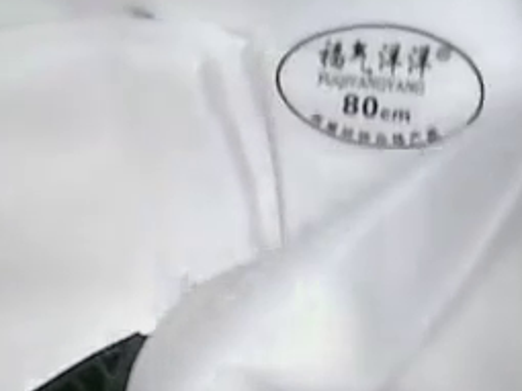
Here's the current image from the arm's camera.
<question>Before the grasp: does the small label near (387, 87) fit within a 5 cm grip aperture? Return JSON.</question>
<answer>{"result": true}</answer>
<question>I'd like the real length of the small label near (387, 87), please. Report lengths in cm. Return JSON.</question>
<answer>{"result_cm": 3.1}</answer>
